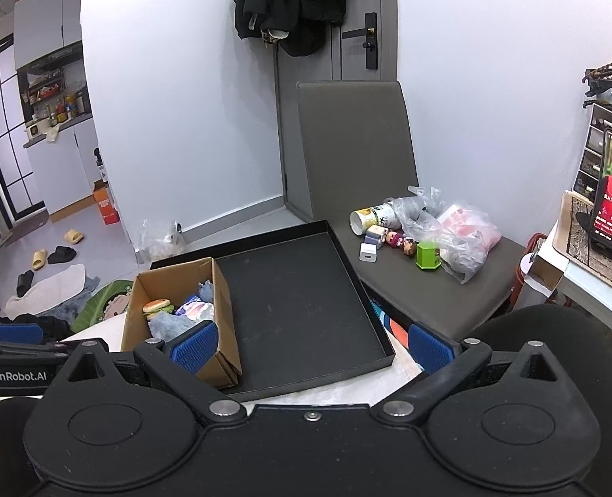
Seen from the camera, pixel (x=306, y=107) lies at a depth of 0.636 meters.
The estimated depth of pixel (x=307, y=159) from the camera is 0.675 meters.
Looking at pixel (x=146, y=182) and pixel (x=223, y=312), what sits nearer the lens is pixel (x=223, y=312).
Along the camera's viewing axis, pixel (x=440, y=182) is 0.828 meters out.
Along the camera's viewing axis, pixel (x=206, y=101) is 1.232 meters out.
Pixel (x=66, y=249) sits 1.423 meters from the camera.
